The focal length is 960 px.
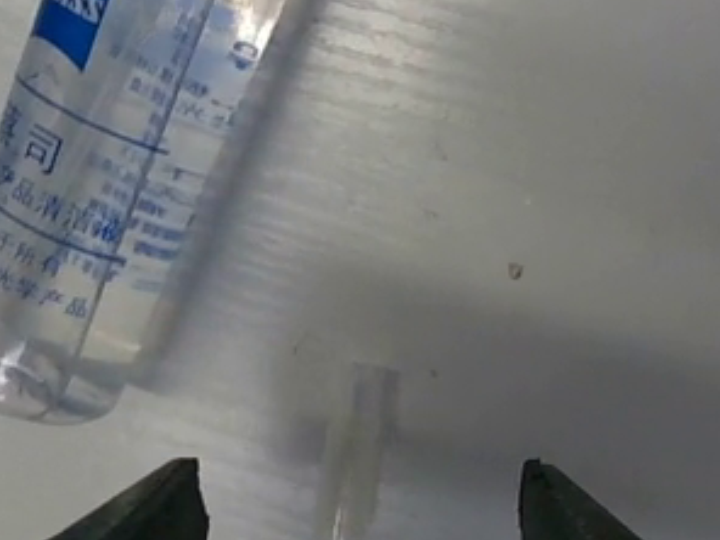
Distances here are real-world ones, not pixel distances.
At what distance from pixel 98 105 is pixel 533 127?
0.067 meters

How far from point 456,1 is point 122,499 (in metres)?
0.091

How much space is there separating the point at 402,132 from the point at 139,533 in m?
0.079

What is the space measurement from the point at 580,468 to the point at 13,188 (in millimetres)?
103

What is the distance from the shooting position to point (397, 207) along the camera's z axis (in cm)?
16.1

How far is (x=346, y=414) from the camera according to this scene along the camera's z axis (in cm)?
16.9

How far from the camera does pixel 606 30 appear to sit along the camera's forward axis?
151 mm

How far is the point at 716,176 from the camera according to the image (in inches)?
5.99

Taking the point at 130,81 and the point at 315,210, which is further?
the point at 315,210

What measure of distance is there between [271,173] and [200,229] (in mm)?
16

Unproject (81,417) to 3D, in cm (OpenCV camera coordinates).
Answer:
(-4.5, 2.4, 15.5)

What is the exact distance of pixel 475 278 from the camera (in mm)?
161

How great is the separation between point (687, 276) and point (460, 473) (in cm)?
5.2

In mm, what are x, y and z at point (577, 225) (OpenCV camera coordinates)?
(36, -7, 157)

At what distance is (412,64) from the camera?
157mm

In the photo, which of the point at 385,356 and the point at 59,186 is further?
the point at 385,356

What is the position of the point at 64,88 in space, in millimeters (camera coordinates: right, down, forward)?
(-41, -25, 136)

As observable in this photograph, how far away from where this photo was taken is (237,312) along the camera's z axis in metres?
0.169

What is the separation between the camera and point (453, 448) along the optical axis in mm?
167

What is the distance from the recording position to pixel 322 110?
16.0 cm

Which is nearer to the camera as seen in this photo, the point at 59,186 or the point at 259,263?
the point at 59,186
